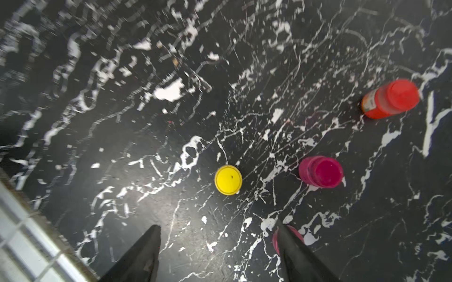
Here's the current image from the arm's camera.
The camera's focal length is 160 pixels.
> In the camera's image, would moving the closed red jar located at (391,98) straight to the right head it toward the open pink jar located at (320,171)?
no
> If the gripper's shell got scuffed by the open pink jar located at (320,171), which side, left or right in the camera's view, would the scuff most likely be on?
right
> If every pixel's x were replaced by width minus x, which side would the closed red jar located at (391,98) land on, left or right?
left
